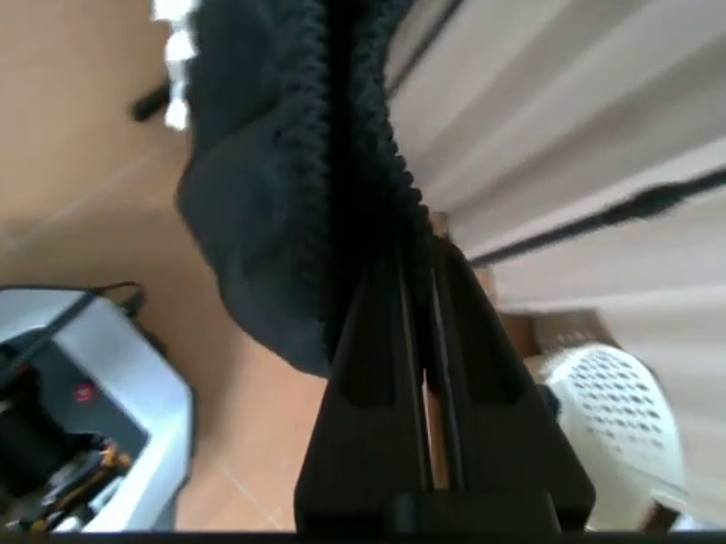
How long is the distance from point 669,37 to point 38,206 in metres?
1.148

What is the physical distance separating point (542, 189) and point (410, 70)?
366 mm

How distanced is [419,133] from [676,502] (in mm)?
1136

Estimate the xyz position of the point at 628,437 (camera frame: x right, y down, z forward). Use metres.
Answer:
(0.714, 0.445, 1.275)

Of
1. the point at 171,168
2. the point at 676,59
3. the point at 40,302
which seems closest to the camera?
the point at 676,59

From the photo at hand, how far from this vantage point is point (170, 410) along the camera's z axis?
2.895 feet

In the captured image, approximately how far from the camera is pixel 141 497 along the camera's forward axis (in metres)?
0.853

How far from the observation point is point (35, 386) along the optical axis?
32.86 inches

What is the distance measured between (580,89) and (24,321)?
3.146 feet

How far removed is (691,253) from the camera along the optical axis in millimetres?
806

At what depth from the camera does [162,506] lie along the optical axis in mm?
870

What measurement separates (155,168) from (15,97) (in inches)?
11.82

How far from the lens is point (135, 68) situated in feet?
3.589

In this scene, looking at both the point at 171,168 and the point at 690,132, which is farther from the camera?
the point at 171,168

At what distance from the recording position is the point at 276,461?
112.0 cm

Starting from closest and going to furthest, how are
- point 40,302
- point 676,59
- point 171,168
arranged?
point 676,59, point 40,302, point 171,168

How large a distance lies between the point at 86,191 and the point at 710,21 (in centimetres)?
111.2

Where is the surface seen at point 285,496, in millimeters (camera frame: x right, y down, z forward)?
(-178, 519, 1123)

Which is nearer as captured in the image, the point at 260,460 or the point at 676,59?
the point at 676,59

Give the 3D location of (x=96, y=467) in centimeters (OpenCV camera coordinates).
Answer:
(-47.8, 35.2, 87.7)

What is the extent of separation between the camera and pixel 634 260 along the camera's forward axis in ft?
3.060

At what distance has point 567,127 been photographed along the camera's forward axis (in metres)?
0.794
